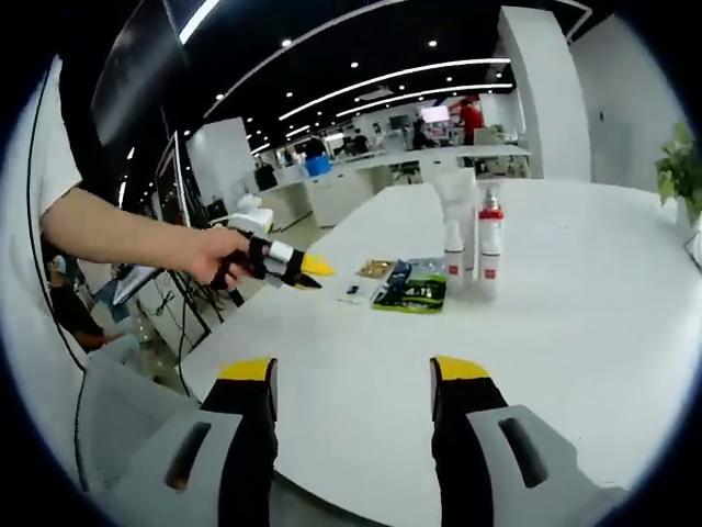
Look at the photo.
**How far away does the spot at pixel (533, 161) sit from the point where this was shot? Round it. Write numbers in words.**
Seventy-six inches

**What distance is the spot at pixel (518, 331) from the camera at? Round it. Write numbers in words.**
Nine inches

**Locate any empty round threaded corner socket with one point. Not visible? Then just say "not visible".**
not visible

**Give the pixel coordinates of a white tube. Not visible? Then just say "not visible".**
(452, 225)

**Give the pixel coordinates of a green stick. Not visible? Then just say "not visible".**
not visible

